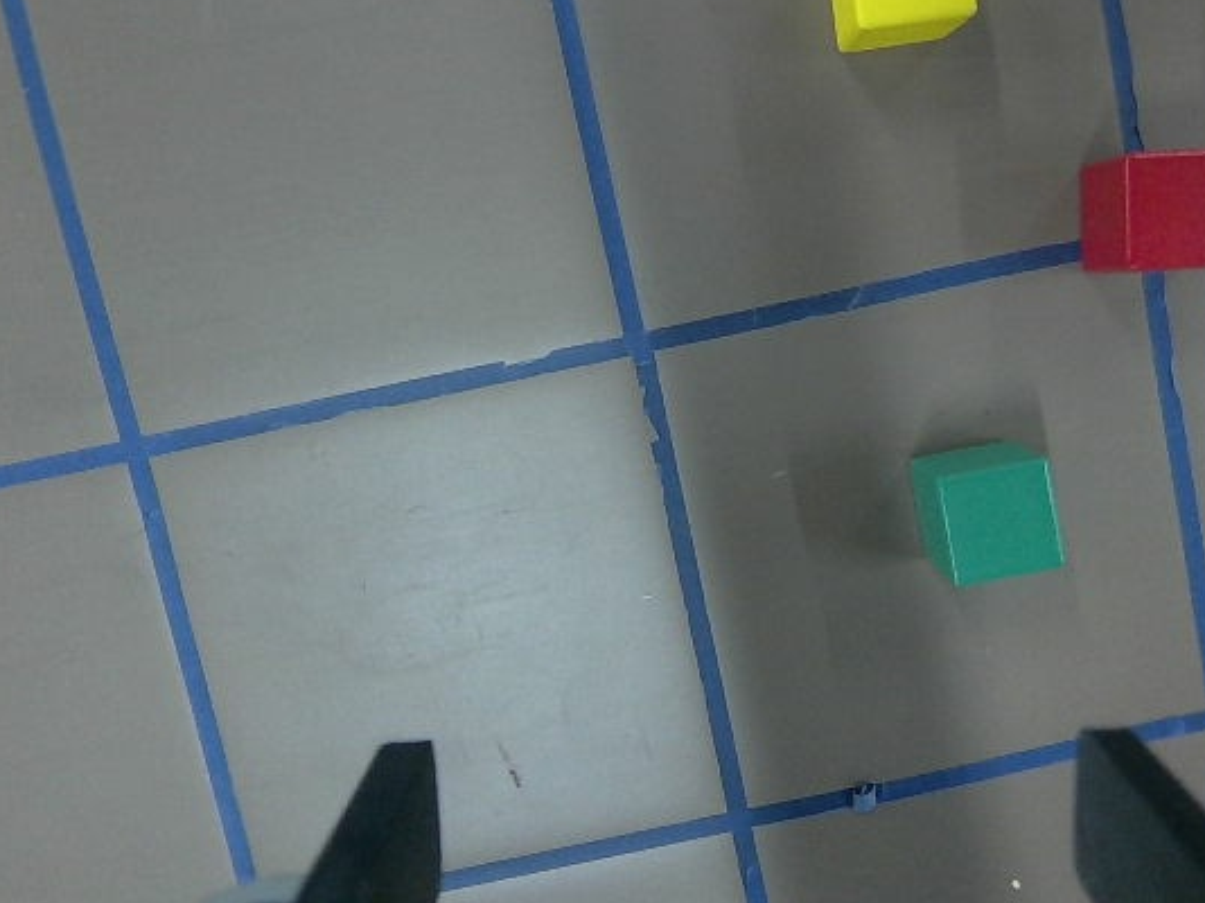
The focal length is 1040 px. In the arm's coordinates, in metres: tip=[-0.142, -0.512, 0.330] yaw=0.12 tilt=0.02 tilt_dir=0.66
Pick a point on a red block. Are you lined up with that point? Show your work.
Red block: pixel (1160, 211)
Where the gripper would land: (683, 436)
Offset right in the image ≈ 0.200 m
Offset up in the image ≈ 0.101 m
Image right, in the arm's axes = (cos(yaw), sin(yaw)) = (cos(0.12), sin(0.12)) = (0.993, 0.120)
Image up, in the arm's axes = (-sin(yaw), cos(yaw)) = (-0.120, 0.993)
Move = offset right · image right + offset up · image up = 0.200 · (0.993, 0.120) + 0.101 · (-0.120, 0.993) = (0.186, 0.124) m
Target = tip + move = (-0.142, -0.512) + (0.186, 0.124) = (0.044, -0.388) m
Distance to move = √(0.186² + 0.124²) = 0.224 m
Lined up (within 0.02 m)? 0.224 ≥ 0.02, so no
